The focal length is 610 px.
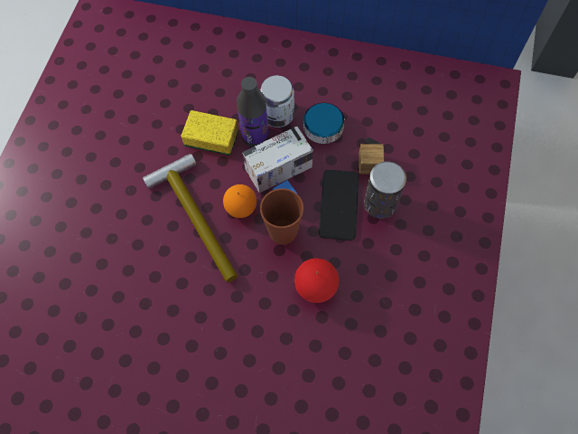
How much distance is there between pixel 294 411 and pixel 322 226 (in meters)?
0.353

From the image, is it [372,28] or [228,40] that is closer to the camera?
[228,40]

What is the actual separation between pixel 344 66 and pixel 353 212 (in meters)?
0.365

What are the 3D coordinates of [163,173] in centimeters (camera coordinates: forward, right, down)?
(123.4, -25.4, -8.9)

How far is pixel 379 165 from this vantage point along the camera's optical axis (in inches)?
44.25

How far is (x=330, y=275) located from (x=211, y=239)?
0.246 m

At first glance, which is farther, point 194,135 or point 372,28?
point 372,28

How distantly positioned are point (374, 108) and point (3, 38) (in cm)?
184.6

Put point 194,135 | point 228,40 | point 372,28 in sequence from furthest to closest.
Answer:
point 372,28 > point 228,40 > point 194,135

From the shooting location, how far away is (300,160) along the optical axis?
120.9 centimetres

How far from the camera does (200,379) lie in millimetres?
1090

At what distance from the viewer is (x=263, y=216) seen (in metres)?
1.097

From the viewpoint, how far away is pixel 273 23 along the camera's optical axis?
156.5 centimetres

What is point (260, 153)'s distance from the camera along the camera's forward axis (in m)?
1.196

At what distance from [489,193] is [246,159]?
493 millimetres

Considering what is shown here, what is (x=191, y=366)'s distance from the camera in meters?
1.100

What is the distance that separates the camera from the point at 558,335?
194.4cm

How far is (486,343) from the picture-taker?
1.109 meters

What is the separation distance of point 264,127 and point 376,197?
0.275 meters

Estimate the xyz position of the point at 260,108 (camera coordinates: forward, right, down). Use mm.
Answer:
(1169, -55, -207)

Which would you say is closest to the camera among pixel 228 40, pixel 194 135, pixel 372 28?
pixel 194 135

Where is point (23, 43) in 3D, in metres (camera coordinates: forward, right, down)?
(2.460, -1.082, -0.704)
